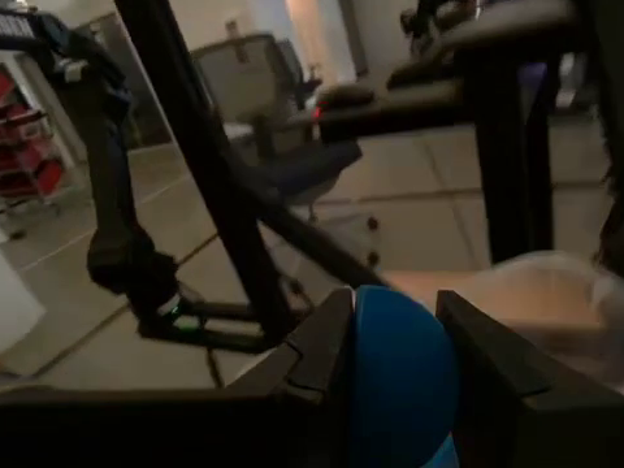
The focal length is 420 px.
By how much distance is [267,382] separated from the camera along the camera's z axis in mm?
62

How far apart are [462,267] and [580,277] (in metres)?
1.438

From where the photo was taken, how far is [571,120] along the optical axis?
279.7 centimetres

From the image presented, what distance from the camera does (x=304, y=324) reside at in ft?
0.274

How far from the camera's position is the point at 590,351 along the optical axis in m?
0.286

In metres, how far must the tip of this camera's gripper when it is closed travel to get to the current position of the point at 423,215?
2.114

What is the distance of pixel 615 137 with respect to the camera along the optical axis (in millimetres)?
275

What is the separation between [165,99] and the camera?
37.6 centimetres

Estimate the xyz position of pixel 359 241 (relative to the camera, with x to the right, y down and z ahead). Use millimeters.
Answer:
(242, 36, 2102)

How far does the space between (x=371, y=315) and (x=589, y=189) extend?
2329 mm

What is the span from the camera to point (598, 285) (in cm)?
26.0

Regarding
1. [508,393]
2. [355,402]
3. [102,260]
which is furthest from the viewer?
[102,260]

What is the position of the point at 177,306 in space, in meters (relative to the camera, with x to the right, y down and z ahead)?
(-0.195, 0.106, 0.638)

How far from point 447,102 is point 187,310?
516mm

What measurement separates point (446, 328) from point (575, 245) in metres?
1.869

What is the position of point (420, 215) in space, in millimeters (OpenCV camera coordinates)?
(567, -98, 2153)

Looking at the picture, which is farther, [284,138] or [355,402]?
[284,138]

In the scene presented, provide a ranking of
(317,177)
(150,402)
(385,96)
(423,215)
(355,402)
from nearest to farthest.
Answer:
(150,402) < (355,402) < (385,96) < (317,177) < (423,215)

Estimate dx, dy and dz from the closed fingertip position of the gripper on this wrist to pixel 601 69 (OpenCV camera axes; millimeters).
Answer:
(185, -136, 173)

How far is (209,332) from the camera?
0.594 m

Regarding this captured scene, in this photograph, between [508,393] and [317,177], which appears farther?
[317,177]

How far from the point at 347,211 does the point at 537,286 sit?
2202mm

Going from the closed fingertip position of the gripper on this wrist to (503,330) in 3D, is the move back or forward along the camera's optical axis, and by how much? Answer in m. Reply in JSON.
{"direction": "back", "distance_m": 0.030}

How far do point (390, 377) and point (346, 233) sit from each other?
2.147 meters

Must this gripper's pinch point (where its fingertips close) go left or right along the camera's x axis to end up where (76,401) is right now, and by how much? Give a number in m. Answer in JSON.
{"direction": "left", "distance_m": 0.041}

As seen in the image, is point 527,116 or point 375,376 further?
point 527,116

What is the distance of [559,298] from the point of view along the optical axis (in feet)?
0.927
